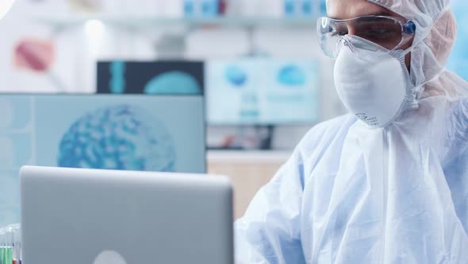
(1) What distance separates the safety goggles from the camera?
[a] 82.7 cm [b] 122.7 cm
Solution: [b]
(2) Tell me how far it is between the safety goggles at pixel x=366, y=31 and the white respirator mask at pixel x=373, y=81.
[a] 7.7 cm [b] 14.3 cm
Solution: [a]
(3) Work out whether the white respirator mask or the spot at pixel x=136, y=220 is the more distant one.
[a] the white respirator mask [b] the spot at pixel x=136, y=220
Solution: [a]
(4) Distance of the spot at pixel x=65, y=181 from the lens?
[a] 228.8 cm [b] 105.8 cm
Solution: [b]
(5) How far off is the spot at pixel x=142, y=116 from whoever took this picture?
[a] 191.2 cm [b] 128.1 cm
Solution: [b]
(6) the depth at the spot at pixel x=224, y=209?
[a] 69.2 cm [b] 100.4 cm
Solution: [b]
